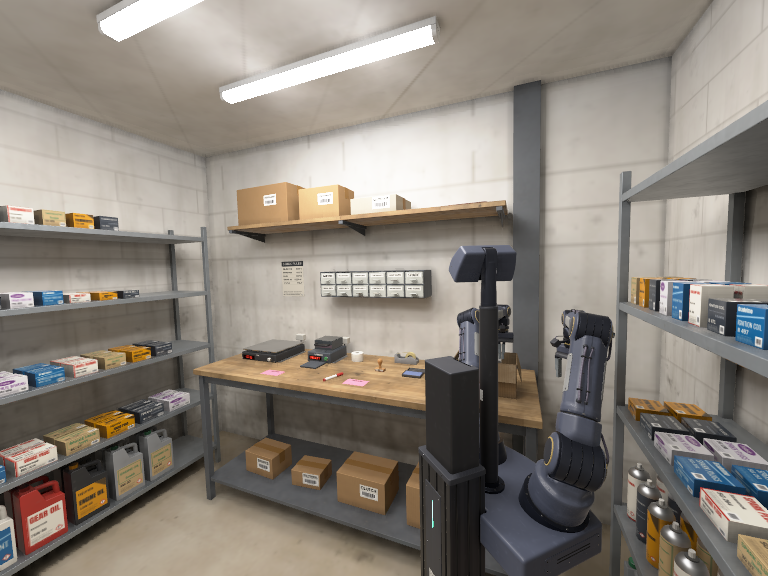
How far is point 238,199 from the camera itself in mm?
2303

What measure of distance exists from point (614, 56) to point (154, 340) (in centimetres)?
337.8

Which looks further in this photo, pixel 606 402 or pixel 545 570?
pixel 606 402

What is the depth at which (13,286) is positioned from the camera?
1752 mm

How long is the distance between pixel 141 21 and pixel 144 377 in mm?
2219

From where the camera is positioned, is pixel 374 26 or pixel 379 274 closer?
pixel 374 26

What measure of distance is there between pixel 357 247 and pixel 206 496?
1.965m

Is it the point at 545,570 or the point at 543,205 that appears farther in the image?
the point at 543,205

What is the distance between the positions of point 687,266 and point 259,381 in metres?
2.187

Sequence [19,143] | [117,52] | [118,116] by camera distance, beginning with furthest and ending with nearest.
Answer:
[118,116] → [19,143] → [117,52]

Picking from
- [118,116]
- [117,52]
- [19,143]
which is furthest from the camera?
[118,116]

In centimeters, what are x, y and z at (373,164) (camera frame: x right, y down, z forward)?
(-7.3, -85.7, 221.0)

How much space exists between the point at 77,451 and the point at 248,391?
1.199 meters

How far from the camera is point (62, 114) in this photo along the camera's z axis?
1.937 m

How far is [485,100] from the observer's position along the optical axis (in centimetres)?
190.4

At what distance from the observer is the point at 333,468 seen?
2145 millimetres

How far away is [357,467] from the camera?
1863 millimetres

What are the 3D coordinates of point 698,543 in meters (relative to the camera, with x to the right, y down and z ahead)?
(0.871, 0.708, 0.883)

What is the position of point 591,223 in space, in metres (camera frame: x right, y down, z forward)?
(1.136, -0.353, 1.744)

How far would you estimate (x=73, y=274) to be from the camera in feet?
6.522

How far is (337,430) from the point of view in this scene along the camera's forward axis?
249.1cm

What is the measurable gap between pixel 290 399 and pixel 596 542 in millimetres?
2293

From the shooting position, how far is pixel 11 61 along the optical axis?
1.485 m
